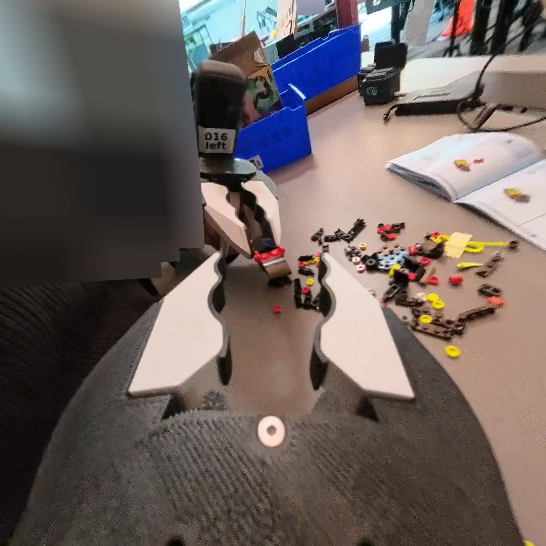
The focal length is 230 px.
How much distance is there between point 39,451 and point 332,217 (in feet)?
1.20

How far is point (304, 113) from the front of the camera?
448 mm

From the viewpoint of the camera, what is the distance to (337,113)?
610 millimetres

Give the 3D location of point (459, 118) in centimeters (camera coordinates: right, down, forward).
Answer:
(28.6, -23.6, 35.1)

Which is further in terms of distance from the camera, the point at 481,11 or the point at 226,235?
the point at 481,11

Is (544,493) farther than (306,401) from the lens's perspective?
No

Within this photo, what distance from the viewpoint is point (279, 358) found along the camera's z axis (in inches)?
8.96

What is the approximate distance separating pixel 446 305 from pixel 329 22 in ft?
13.93

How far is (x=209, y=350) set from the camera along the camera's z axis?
7.2 centimetres

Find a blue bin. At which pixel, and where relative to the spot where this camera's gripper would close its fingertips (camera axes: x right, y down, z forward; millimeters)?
(274,138), offset (4, -264, 324)

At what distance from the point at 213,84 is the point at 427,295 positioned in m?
0.27

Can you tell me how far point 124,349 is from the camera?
7.2cm

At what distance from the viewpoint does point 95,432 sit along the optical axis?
53 mm

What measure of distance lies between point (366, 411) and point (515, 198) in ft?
1.00

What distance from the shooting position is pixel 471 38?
66.76 inches

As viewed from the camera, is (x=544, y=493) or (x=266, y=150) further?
(x=266, y=150)

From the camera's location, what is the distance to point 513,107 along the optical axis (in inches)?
13.69

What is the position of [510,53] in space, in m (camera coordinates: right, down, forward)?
(1.661, -1.538, 1.604)
